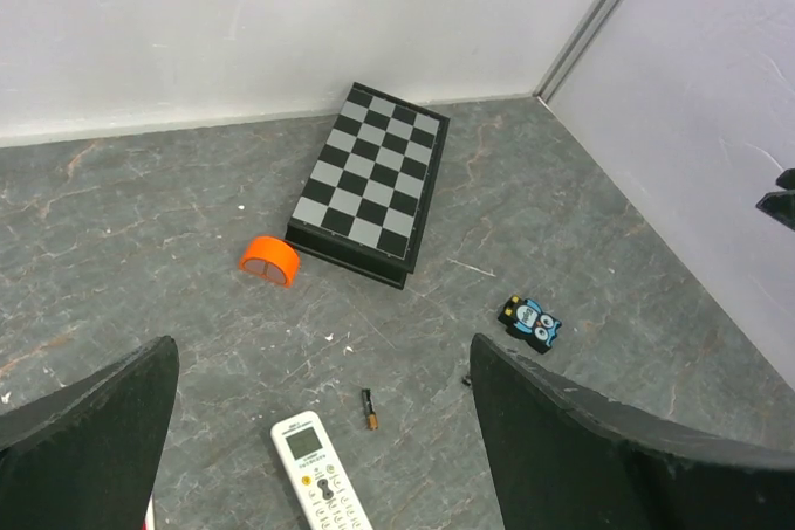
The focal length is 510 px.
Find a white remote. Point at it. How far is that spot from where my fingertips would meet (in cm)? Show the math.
Where the fingertips would meet: pixel (322, 345), depth: about 14.9 cm
White remote: pixel (319, 479), depth: about 45.6 cm
Ahead = object depth - fingertip depth = 45.6 - 14.9 = 30.7 cm
Right of the fingertips: about -0.7 cm
Down from the fingertips: about 15.9 cm
Straight-line distance = sqrt(ahead^2 + right^2 + down^2) = sqrt(30.7^2 + (-0.7)^2 + 15.9^2) = 34.6 cm
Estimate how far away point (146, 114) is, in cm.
67.2
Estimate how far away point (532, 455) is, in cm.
10.3
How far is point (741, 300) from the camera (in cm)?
74.4
